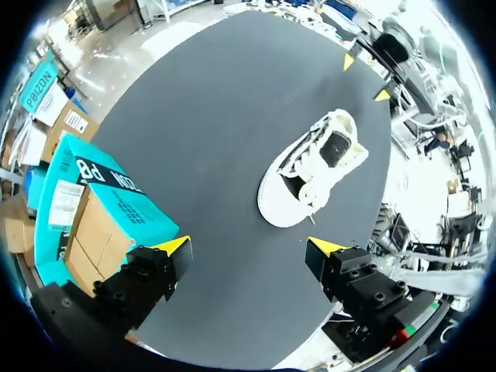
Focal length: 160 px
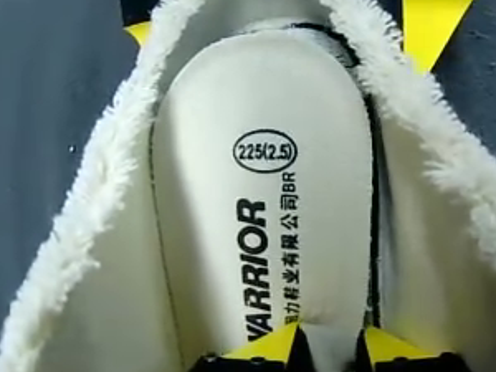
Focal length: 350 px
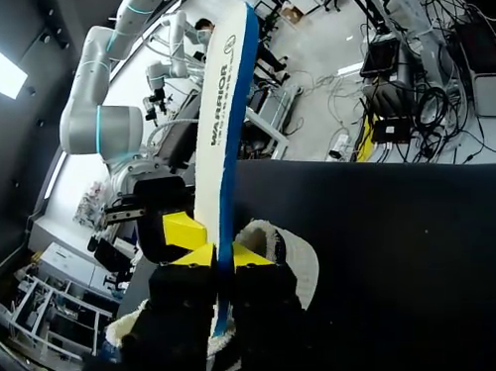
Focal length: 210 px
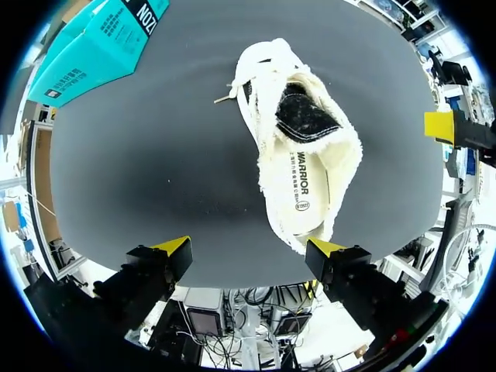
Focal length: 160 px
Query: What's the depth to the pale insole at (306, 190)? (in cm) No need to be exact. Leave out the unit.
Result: 18
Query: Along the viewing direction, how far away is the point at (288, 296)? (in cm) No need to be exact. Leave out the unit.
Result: 83
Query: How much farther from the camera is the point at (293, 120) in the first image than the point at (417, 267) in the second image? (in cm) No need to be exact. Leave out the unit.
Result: 24
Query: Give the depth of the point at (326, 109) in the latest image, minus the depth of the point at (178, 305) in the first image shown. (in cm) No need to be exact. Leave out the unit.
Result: -11
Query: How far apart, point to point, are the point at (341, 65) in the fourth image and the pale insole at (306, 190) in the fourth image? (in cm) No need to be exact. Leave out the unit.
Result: 23
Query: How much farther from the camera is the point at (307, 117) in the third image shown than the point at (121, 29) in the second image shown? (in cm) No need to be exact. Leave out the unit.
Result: 147
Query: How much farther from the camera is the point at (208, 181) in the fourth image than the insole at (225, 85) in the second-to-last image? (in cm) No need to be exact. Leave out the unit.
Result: 10
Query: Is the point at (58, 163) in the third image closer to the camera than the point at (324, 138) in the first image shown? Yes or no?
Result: no
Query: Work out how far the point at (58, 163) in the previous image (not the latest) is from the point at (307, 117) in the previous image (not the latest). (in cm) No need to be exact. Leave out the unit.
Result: 470
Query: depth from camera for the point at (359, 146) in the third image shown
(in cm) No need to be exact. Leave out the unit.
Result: 105
